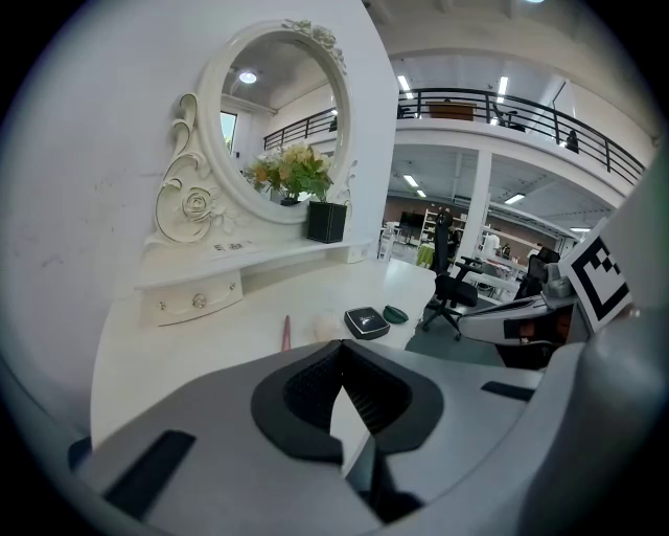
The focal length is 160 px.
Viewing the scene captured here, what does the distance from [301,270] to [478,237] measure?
280.2cm

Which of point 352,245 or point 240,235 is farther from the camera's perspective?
point 352,245

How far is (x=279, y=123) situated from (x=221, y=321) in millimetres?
6157

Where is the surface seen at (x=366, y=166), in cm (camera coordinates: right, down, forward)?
(15.2, -50.0, 71.2)

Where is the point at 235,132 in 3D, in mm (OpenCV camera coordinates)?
(-2973, -3972, 3371)

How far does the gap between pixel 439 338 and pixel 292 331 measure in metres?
1.567

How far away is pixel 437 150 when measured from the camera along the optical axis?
2114 millimetres

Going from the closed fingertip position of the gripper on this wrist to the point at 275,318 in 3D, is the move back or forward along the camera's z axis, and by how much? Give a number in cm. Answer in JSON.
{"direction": "forward", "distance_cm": 15.6}

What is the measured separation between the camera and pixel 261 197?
35.4 cm

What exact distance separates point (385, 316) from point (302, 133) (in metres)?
5.240

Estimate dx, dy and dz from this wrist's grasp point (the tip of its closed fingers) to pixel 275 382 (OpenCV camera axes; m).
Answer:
(-0.035, -0.002, -0.051)

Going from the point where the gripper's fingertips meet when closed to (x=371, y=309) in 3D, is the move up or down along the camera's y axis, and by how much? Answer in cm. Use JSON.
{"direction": "down", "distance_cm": 3.1}

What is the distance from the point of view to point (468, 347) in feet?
3.813

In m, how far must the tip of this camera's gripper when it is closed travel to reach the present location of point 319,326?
0.142

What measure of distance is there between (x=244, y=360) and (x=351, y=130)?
2.473 feet

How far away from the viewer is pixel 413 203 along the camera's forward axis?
4.364m

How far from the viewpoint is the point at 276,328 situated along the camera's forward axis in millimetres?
245

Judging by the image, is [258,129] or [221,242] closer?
[221,242]

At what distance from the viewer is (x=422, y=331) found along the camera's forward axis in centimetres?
134.4

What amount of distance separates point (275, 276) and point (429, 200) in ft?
16.890

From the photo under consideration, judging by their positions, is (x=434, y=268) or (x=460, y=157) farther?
(x=460, y=157)

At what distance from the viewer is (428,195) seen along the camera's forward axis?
161.45 inches

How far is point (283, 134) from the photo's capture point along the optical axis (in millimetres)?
3921

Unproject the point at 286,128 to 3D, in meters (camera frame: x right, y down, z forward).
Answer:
(-1.508, -4.240, 3.824)

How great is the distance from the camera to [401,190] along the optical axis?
4.272m

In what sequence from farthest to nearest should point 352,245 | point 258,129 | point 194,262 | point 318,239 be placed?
1. point 258,129
2. point 352,245
3. point 318,239
4. point 194,262

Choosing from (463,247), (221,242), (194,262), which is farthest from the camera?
(463,247)
